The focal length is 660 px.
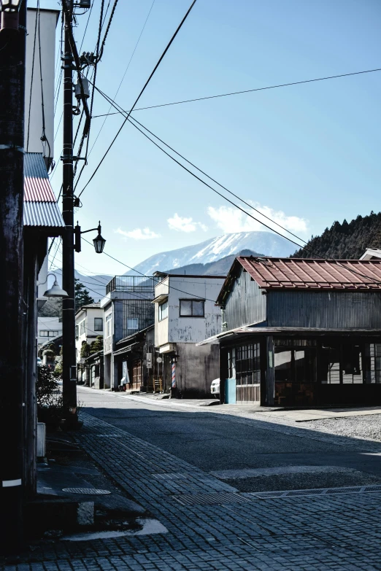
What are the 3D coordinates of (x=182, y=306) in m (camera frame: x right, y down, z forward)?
(-0.49, 1.34, 41.78)

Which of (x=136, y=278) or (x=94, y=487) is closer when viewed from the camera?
(x=94, y=487)

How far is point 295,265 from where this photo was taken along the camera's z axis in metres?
30.4

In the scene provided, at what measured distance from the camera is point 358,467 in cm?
1075

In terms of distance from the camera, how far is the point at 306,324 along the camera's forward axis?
2773 cm

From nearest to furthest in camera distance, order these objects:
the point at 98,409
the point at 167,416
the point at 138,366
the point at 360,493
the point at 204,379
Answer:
the point at 360,493 < the point at 167,416 < the point at 98,409 < the point at 204,379 < the point at 138,366

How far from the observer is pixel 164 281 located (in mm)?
42156

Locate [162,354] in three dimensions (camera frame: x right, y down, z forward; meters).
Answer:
(-2.00, 4.94, 47.00)

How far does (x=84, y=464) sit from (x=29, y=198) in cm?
549

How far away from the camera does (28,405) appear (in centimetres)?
699

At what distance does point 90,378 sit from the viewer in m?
79.1

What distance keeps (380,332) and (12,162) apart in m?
23.0

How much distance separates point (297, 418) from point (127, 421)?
5350 millimetres

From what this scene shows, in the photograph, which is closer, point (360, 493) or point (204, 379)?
point (360, 493)

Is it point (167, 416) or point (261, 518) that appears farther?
point (167, 416)

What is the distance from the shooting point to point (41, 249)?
7.64 meters

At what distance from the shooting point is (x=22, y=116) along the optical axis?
19.7ft

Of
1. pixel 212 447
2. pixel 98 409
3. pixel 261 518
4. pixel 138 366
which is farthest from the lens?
pixel 138 366

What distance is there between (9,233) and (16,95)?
1269mm

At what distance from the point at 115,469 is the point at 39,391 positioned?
18.7ft

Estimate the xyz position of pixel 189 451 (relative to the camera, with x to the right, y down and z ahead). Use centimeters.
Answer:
(-2, 325, 1287)

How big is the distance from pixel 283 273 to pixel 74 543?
23.9 m

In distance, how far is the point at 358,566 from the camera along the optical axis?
521 centimetres
